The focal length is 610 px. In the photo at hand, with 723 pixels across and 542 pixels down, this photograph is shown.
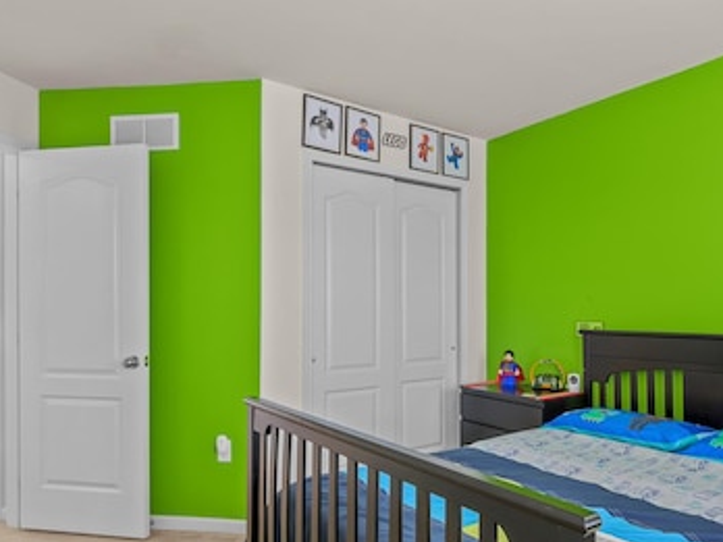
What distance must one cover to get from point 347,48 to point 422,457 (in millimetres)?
2285

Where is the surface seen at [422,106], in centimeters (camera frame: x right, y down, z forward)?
(40, -100, 382)

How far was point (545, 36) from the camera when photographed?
2789 millimetres

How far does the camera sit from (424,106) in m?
3.82

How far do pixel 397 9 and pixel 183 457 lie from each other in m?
2.54

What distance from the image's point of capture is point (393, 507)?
4.42 ft

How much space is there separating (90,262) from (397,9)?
2.08 metres

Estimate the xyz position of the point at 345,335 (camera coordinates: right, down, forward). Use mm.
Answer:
(-82, 414, 3838)

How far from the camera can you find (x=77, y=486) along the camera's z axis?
3394mm

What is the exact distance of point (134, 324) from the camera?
3.39m

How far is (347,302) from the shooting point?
3.87 metres

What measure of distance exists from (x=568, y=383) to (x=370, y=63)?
217 cm

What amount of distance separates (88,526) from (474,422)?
2258 millimetres

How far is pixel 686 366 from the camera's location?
281cm

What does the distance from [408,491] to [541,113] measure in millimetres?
2721

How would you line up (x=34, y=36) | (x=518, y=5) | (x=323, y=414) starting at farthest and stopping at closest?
(x=323, y=414) > (x=34, y=36) > (x=518, y=5)

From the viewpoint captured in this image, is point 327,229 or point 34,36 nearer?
point 34,36

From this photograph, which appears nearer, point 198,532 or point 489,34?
point 489,34

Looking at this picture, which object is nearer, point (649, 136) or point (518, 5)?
point (518, 5)

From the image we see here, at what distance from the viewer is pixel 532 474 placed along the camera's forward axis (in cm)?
218

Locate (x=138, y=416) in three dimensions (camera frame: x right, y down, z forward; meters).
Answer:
(-1.17, 0.78, 3.34)

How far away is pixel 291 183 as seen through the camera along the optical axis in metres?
3.59

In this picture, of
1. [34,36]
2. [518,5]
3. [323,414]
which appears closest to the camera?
[518,5]
